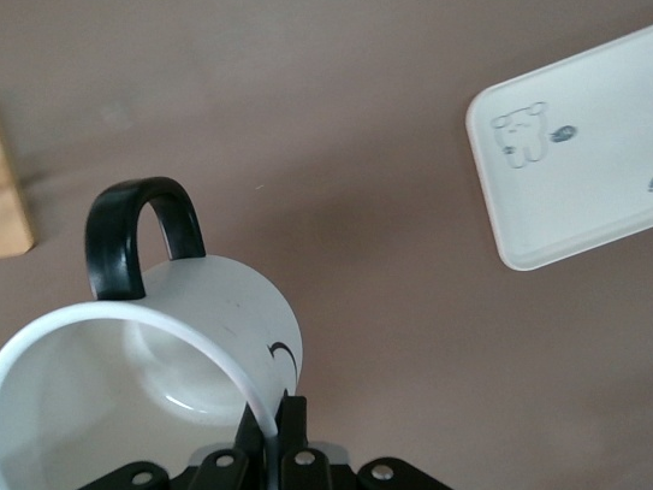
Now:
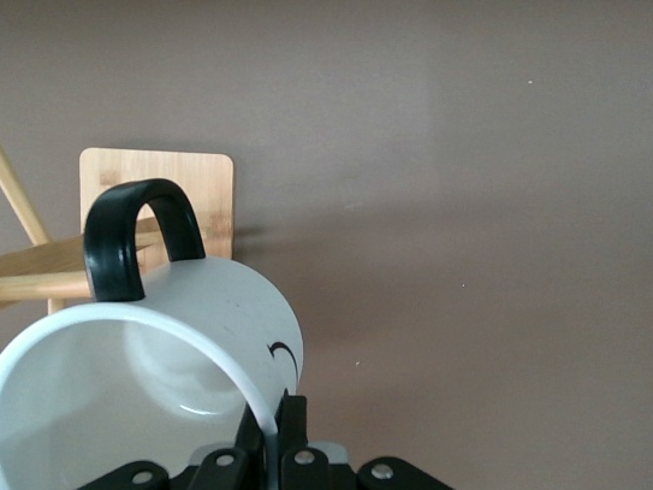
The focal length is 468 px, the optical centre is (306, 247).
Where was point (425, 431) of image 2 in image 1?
hidden
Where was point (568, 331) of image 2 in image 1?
[374, 212]
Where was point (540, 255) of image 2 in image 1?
[327, 141]
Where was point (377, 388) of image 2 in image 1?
hidden
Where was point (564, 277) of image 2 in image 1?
[357, 159]
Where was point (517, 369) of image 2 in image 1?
[334, 257]
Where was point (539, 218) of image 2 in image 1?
[316, 103]
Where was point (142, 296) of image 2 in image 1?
on the gripper
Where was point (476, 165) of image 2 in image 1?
[237, 61]
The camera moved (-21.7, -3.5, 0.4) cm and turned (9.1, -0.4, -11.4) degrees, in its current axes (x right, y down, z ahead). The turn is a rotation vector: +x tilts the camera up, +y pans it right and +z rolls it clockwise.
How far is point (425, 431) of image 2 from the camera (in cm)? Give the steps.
Match in image 1: hidden, so can't triangulate
Depth by eye: about 54.0 cm
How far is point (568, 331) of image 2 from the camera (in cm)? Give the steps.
Match in image 1: (374, 212)
Lens distortion: small
Without the rotation = (374, 212) rotated by (-9.1, 0.4, 11.4) degrees = (376, 301)
Parallax in x = 376 - 568 = -192 px
Pixels from centre = 376 - 306 = 70 px
Depth = (focal length * move right - pixels from centre * move ahead) / parallax = (468 * (-21.7) - 70 * 0.4) / (-192) = (-10155.6 - 28) / (-192) = -10183.6 / (-192) = 53.0 cm
